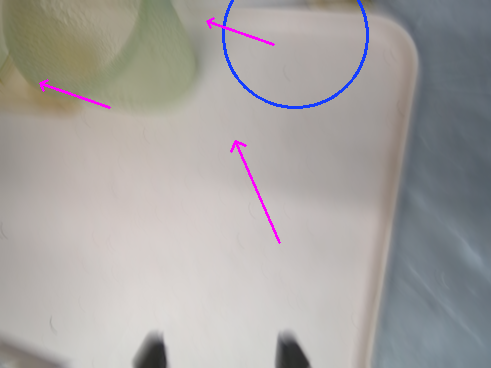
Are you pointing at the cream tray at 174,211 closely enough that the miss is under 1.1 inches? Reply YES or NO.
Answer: NO.
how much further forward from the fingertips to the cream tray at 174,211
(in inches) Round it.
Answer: Roughly 5 inches ahead of the tips.
